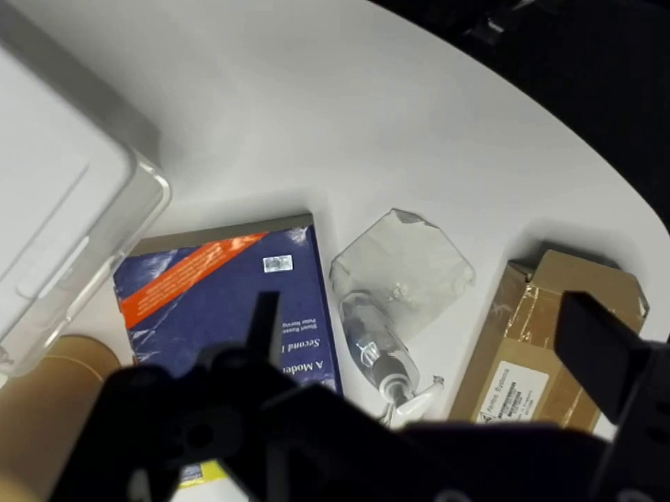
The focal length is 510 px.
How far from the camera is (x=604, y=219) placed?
1.793ft

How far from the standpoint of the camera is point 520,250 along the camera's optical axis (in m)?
0.543

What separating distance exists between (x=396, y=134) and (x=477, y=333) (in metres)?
0.236

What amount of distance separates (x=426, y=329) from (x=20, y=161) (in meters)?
0.404

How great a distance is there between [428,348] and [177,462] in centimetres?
47.3

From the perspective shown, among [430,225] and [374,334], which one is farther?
[430,225]

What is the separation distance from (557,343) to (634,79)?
1494 millimetres

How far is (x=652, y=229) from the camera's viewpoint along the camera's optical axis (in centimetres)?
55.8

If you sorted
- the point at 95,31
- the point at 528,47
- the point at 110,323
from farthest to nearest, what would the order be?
the point at 528,47 > the point at 110,323 > the point at 95,31

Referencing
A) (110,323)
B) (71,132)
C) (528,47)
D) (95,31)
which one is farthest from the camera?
(528,47)

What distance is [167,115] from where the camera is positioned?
459 mm

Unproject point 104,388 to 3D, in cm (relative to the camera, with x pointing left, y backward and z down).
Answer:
(4.8, -10.4, 2.8)

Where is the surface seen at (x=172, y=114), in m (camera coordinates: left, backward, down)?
(0.147, -0.459, -0.123)

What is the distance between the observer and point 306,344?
494 mm

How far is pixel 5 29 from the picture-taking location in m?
0.426

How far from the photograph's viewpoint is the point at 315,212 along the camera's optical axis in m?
0.502

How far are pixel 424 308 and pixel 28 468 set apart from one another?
376mm

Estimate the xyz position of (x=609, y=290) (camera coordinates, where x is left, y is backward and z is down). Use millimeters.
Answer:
(-267, -506, 39)

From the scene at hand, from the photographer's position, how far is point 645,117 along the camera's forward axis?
1.413 m

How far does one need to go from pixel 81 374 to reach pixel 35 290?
0.133 metres

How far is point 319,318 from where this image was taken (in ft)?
1.605

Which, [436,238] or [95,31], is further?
[436,238]
